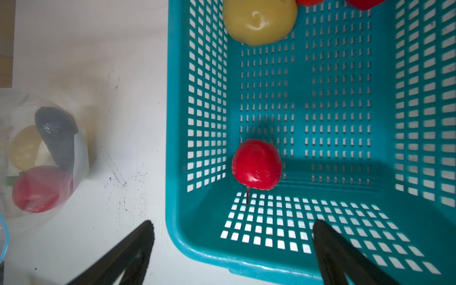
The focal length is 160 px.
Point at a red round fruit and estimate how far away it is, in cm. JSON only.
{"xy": [257, 161], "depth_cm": 17.5}
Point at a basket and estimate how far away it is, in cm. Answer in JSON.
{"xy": [345, 93], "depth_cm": 20.7}
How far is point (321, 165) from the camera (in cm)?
21.4
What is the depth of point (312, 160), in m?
0.215
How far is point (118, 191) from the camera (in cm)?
29.7
